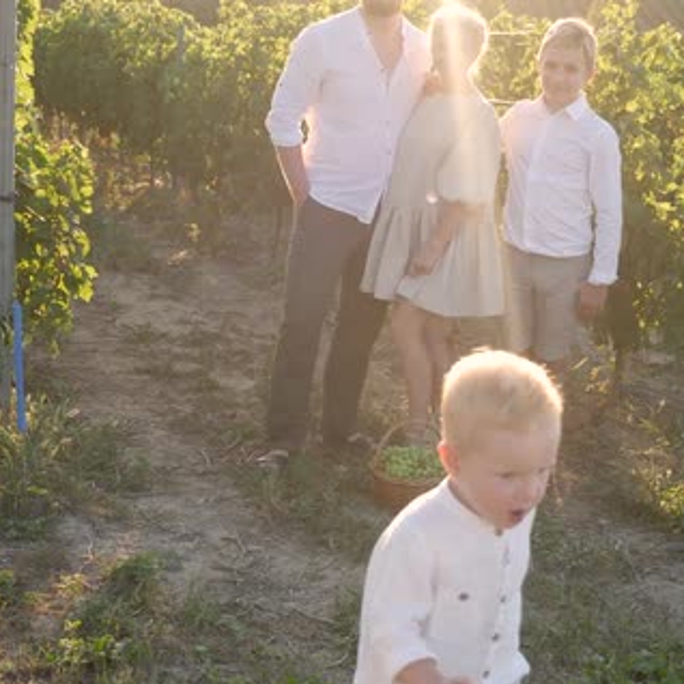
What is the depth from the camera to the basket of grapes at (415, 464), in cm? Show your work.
Opposite edges: (398, 424), (398, 510)
True size parallel to the image plane ≈ 32.8 cm
Apparent size = 510 - 424 = 86 px
Focal length ≈ 1310 px
Depth = focal length × true size / apparent size = 1310 × 32.8 / 86 = 499.6 cm
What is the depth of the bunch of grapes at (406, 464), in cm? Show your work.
Opposite edges: (378, 464), (440, 464)
True size parallel to the image plane ≈ 23.9 cm
Apparent size = 440 - 378 = 62 px
Depth = focal length × true size / apparent size = 1310 × 23.9 / 62 = 505.0 cm
